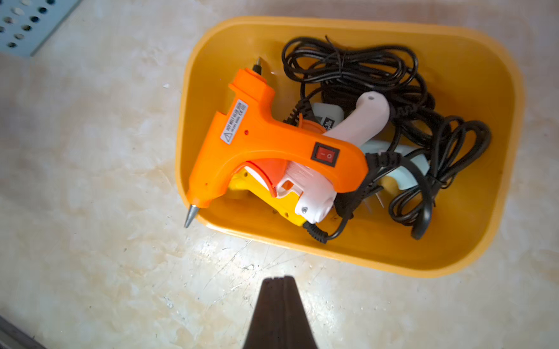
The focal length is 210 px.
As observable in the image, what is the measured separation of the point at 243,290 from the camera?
0.817ft

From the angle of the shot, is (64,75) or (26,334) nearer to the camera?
(64,75)

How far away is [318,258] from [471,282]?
0.145 meters

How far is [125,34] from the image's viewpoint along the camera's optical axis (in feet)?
0.839

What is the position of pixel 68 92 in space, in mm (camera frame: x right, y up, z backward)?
(-276, 100, -273)

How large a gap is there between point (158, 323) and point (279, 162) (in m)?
0.270

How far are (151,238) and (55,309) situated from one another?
0.608 feet

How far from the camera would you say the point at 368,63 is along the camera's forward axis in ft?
0.568

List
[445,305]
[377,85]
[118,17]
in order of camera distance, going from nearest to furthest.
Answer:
[377,85]
[445,305]
[118,17]

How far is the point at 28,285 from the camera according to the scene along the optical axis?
299 mm

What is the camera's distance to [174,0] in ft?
0.801

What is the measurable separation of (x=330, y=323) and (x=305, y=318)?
7.91 inches

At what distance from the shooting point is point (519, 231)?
0.665 feet

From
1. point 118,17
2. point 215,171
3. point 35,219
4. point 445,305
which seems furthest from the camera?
point 35,219

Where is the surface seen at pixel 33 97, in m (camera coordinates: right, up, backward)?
(-0.334, 0.096, -0.282)

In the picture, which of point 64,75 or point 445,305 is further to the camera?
point 64,75

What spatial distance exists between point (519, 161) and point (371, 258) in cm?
16.9

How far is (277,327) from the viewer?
0.067 m

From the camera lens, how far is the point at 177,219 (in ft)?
0.846

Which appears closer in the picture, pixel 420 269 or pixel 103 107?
pixel 420 269

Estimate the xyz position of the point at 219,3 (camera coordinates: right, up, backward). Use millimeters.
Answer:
(-67, 178, -237)

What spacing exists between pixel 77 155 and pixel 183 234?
6.96 inches

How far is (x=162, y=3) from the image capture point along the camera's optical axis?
9.71 inches
